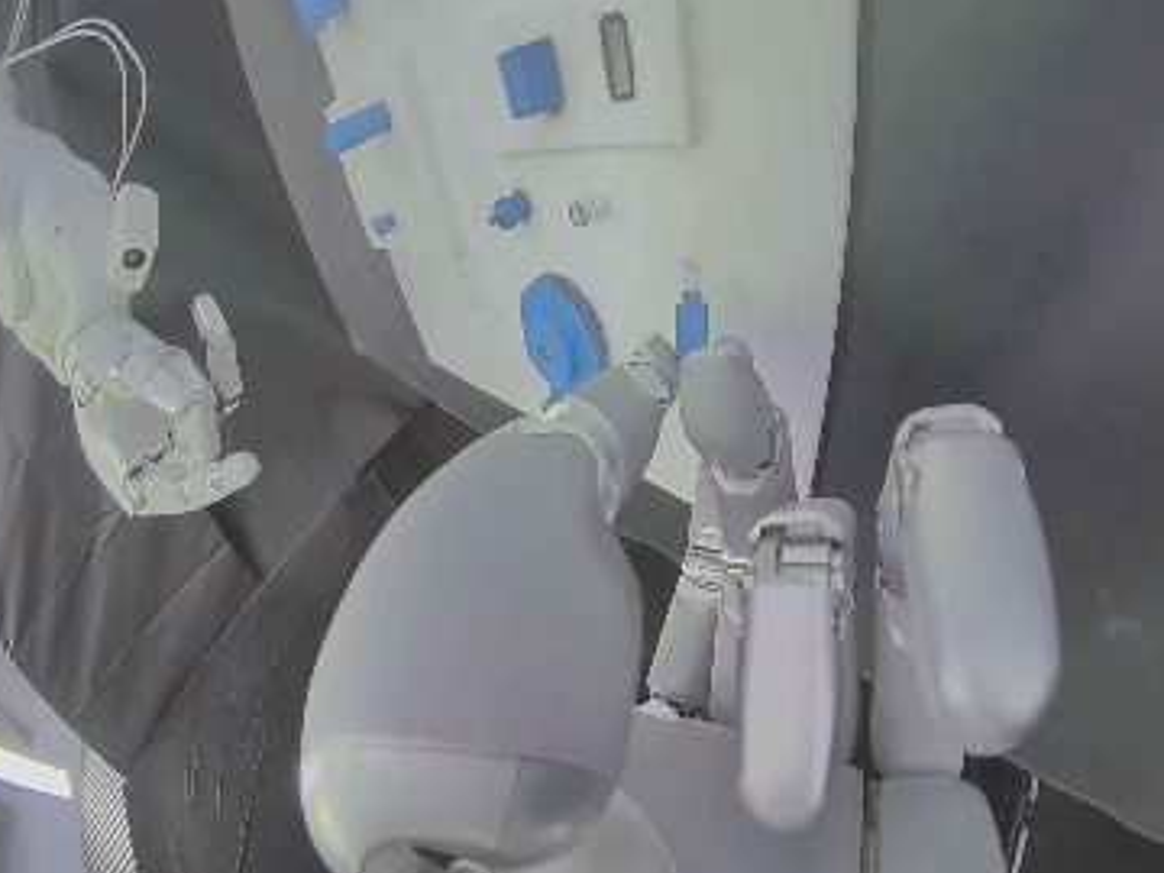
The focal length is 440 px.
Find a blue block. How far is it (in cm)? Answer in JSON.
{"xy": [528, 72], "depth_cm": 13.3}
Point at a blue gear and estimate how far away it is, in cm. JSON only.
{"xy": [560, 331], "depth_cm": 21.6}
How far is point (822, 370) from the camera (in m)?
0.148
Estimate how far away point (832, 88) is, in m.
0.097
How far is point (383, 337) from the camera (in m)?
0.510
